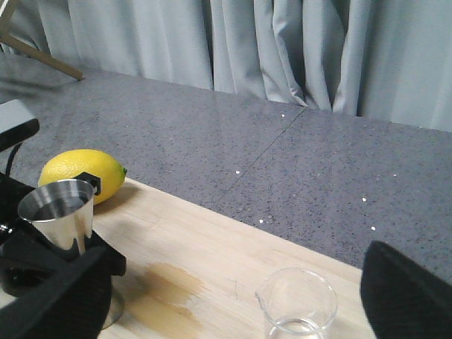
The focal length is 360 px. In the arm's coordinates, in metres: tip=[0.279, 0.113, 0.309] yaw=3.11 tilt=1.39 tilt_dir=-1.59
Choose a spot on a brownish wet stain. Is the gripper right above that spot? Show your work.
Brownish wet stain: pixel (167, 286)
Spot straight below the gripper: below the picture
Error right in the picture ≈ -0.077 m
Error up in the picture ≈ 0.142 m
Picture right, in the arm's axes = (cos(yaw), sin(yaw)) = (cos(3.11), sin(3.11)) = (-1.000, 0.032)
Picture up, in the arm's axes = (-sin(yaw), cos(yaw)) = (-0.032, -1.000)
Move = error right × picture right + error up × picture up = -0.077 × (-1.000, 0.032) + 0.142 × (-0.032, -1.000) = (0.072, -0.144) m
Goal = tip + move = (0.279, 0.113) + (0.072, -0.144) = (0.351, -0.031) m
Distance to move = √(0.072² + (-0.144)²) = 0.161 m
Lined up (within 0.02 m)? 0.161 ≥ 0.02, so no
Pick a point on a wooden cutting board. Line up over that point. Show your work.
Wooden cutting board: pixel (199, 264)
Spot straight below the gripper: below the picture
Error right in the picture ≈ -0.051 m
Error up in the picture ≈ 0.164 m
Picture right, in the arm's axes = (cos(yaw), sin(yaw)) = (cos(3.11), sin(3.11)) = (-1.000, 0.032)
Picture up, in the arm's axes = (-sin(yaw), cos(yaw)) = (-0.032, -1.000)
Move = error right × picture right + error up × picture up = -0.051 × (-1.000, 0.032) + 0.164 × (-0.032, -1.000) = (0.046, -0.166) m
Goal = tip + move = (0.279, 0.113) + (0.046, -0.166) = (0.325, -0.053) m
Distance to move = √(0.046² + (-0.166)²) = 0.172 m
Already lined up (within 0.02 m)? 0.172 ≥ 0.02, so no
